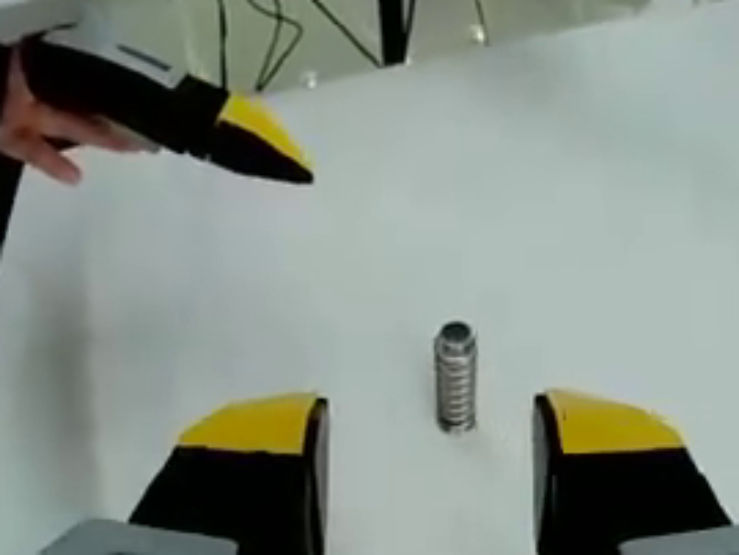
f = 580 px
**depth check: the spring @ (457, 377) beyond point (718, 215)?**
no

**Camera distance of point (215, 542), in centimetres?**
7.2 centimetres

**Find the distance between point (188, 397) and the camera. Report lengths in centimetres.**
26.4 centimetres

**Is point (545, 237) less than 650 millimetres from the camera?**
yes

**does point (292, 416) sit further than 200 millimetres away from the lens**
no

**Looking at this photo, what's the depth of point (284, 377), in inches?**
10.6 inches

